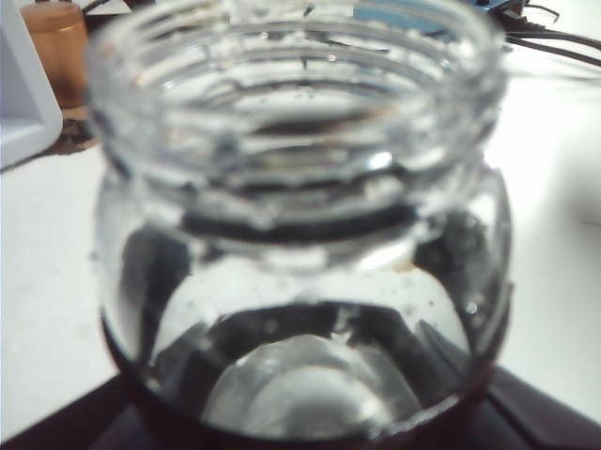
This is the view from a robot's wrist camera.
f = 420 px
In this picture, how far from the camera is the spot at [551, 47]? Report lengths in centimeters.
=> 38.3
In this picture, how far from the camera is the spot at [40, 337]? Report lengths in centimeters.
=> 17.4
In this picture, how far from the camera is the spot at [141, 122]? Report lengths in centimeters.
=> 28.3
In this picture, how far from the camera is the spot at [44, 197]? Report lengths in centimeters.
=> 23.6
